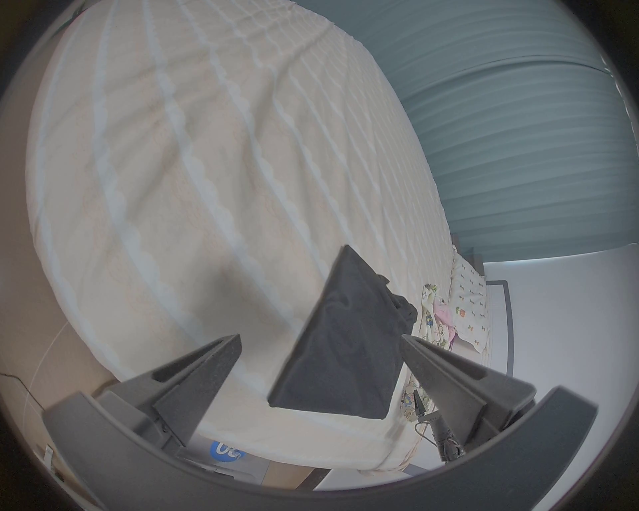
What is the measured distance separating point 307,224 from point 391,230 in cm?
24.2

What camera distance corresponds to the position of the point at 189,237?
123mm

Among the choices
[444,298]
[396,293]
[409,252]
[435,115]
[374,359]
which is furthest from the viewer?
[435,115]

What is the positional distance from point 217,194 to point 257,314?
12.1 centimetres

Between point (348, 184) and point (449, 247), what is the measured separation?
1.173 metres

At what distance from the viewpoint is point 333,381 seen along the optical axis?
0.654ft

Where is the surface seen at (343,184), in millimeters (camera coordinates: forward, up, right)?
(272, 119, 41)

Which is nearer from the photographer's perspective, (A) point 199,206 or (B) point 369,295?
(A) point 199,206

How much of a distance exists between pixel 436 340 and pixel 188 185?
2.228 feet

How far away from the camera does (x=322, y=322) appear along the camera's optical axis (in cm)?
19.2

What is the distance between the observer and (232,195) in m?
0.150

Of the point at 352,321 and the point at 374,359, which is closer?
the point at 352,321

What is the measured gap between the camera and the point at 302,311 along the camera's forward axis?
0.195 metres

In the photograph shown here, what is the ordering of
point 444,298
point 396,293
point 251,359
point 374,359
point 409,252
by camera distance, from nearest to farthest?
point 251,359
point 374,359
point 396,293
point 409,252
point 444,298

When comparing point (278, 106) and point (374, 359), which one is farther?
point (374, 359)

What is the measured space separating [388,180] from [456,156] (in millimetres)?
1225

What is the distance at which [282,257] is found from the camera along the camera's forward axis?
18.5 centimetres

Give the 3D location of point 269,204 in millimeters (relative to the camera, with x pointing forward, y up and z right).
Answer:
(180, 56, -54)

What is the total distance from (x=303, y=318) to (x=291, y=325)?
0.058 feet

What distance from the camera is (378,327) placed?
267 mm

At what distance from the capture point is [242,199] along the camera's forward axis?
0.158 metres

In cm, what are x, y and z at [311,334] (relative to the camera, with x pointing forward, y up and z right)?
(18.4, -8.9, -0.9)

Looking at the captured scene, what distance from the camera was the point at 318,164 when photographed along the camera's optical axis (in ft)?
0.778
